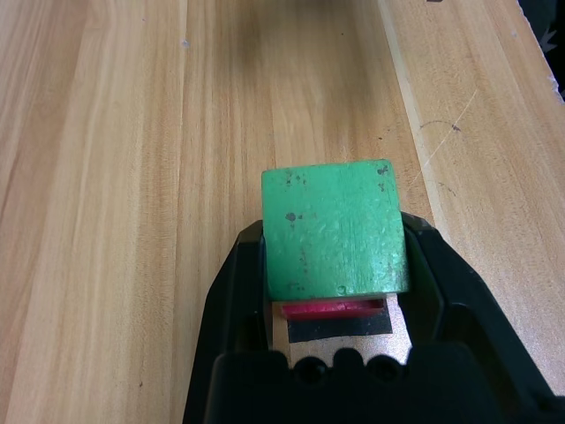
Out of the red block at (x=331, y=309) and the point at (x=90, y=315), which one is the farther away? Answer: The point at (x=90, y=315).
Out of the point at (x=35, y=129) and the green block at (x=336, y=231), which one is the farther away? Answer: The point at (x=35, y=129).
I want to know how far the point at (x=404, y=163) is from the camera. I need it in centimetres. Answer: 19.9 cm.
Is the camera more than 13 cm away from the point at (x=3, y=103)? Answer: Yes.
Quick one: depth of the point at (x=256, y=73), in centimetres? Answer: 23.5 cm.
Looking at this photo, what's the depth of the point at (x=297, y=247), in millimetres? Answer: 101 mm.
